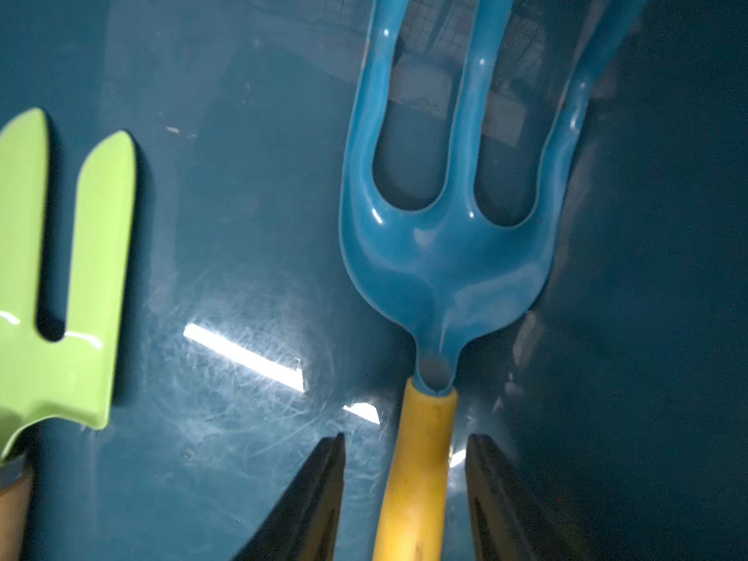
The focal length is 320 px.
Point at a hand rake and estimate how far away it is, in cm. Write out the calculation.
Location: (446, 261)
Endpoints: (338, 220), (540, 291)
Size in pixels = √((540 - 338)² + (291 - 220)²) = 214 px
Real size ≈ 6.7 cm
Distance from the camera = focal length · real size / size in pixels = 320 · 6.7 / 214 = 10.0 cm
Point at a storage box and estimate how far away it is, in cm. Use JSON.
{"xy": [236, 195], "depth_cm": 9.8}
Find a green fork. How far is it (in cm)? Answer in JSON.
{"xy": [32, 273], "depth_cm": 9.4}
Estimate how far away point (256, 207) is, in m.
0.099
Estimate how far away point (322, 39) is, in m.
0.092
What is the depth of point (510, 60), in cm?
9.4
